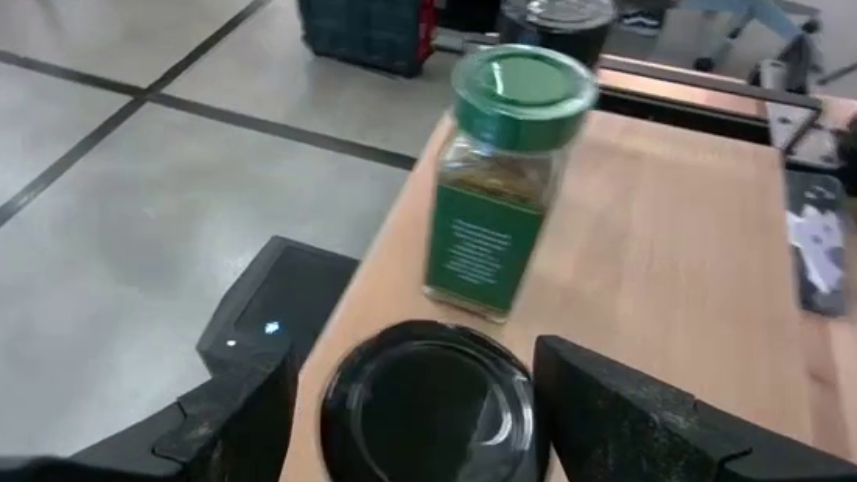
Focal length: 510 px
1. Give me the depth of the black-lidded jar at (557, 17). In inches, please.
Maybe 7.4 inches.
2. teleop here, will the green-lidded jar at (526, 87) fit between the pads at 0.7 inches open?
no
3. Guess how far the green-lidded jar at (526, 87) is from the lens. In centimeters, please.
The depth is 15.7 centimeters.
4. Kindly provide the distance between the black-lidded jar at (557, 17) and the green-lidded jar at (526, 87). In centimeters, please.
About 5.4 centimeters, straight-line.
